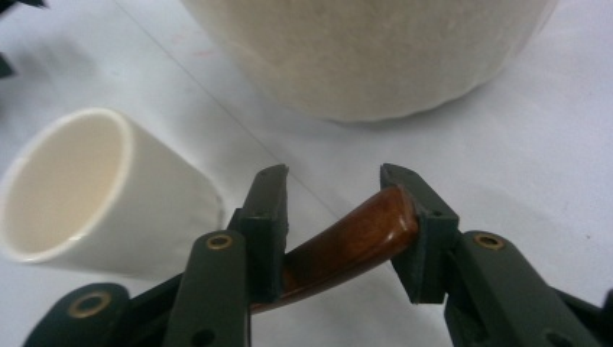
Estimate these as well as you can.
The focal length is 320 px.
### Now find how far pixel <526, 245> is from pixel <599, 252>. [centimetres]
Somewhere around 2.2cm.

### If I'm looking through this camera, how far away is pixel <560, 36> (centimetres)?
I'd estimate 15.4cm.

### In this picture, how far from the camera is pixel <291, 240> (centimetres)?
It's 15.4cm away.

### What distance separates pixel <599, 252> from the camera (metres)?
It's about 0.116m away.

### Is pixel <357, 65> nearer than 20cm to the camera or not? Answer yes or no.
yes

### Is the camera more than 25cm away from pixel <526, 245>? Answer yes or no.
no

